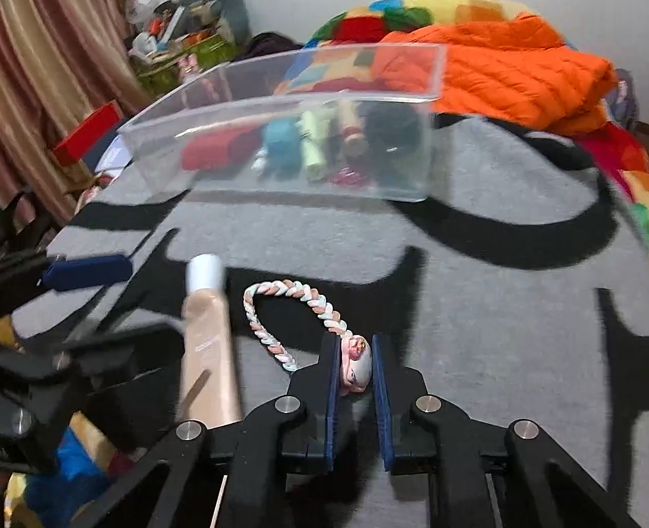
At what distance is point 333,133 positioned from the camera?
0.171m

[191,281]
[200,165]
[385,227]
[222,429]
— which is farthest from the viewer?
[200,165]

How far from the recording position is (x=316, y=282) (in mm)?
164

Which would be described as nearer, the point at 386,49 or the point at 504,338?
the point at 504,338

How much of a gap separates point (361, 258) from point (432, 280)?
0.129 ft

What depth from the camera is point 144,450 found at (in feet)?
0.368

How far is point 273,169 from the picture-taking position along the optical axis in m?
0.209

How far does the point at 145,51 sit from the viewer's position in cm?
141.9

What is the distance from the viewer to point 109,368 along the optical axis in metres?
0.082

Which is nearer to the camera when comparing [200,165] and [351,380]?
[351,380]

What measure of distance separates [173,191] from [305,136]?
0.156 m

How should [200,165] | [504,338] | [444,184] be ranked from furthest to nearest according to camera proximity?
1. [200,165]
2. [444,184]
3. [504,338]

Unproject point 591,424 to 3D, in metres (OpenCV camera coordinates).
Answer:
(0.111, 0.069, 0.085)

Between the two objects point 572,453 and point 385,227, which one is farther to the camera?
point 385,227

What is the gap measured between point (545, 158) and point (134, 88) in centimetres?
209.4

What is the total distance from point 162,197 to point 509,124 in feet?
1.039

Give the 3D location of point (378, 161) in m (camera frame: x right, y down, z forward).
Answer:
(0.031, -0.060, 0.178)

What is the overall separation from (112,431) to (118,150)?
39.41 inches

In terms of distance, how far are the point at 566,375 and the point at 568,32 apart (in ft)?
6.117

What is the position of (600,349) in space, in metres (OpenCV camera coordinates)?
(0.130, 0.041, 0.105)

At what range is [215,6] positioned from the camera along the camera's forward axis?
4.304ft

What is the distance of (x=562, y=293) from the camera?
0.130 metres

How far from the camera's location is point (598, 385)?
0.094m
